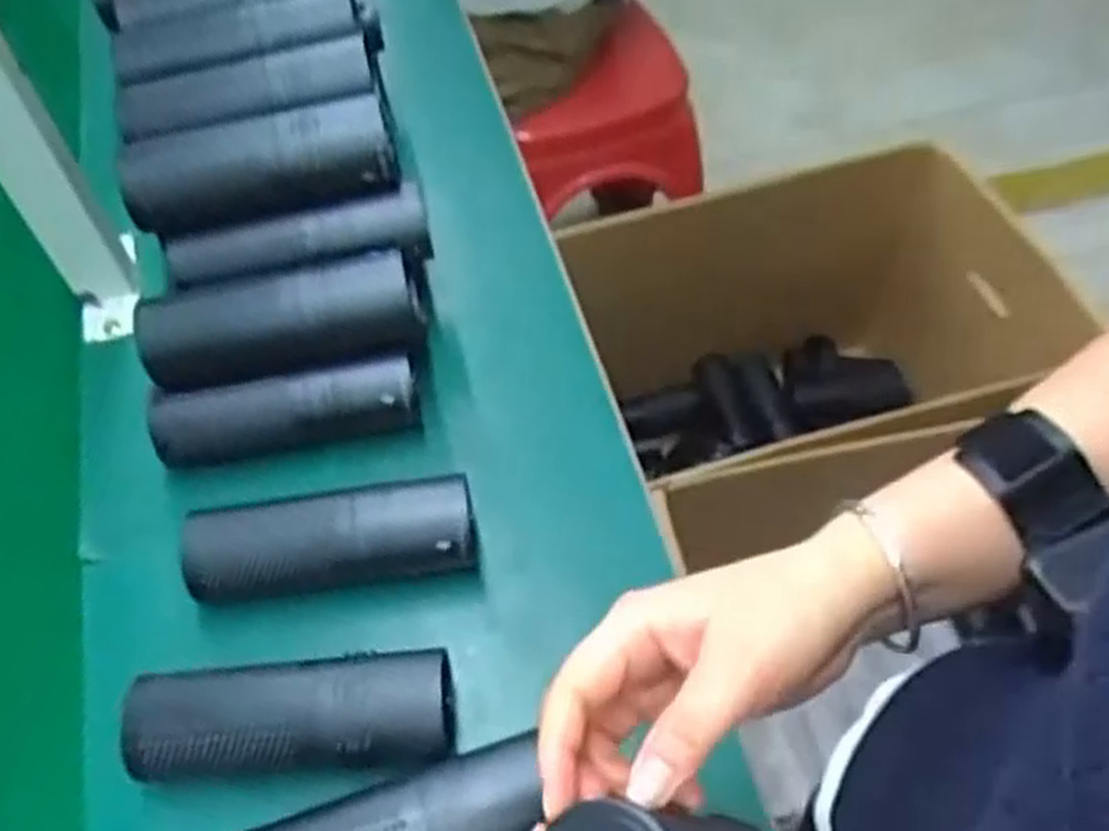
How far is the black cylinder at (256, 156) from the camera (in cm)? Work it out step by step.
Endpoints: (121, 195), (390, 138)
Physical span ≈ 17.4 cm
Span in the image = √((390 - 121)² + (195 - 138)²) = 275 px
Focal length ≈ 990 px
Distance from the camera = focal length · physical span / span in the image = 990 · 17.4 / 275 = 62.6 cm
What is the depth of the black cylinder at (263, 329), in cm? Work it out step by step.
Endpoints: (138, 353), (417, 296)
Physical span ≈ 17.4 cm
Span in the image = √((417 - 138)² + (353 - 296)²) = 285 px
Distance from the camera = focal length · physical span / span in the image = 990 · 17.4 / 285 = 60.4 cm
